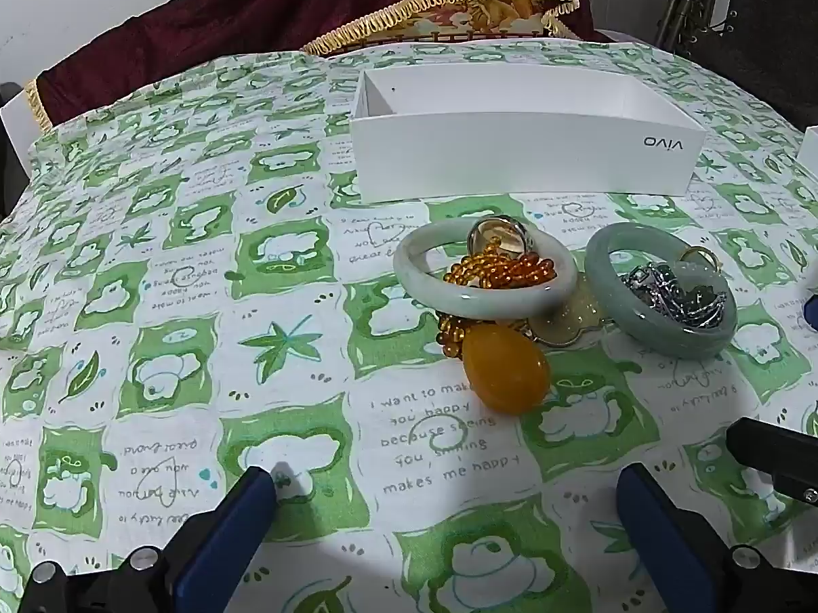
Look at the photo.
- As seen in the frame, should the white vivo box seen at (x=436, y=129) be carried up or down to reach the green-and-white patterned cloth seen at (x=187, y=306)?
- Down
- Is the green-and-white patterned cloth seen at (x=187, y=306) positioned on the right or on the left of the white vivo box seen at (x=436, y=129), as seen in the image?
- Left
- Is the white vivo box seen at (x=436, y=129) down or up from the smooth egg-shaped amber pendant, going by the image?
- Up
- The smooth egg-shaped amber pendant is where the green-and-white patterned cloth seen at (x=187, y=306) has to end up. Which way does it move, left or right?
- Right
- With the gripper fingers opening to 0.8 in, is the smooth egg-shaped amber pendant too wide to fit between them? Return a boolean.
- True
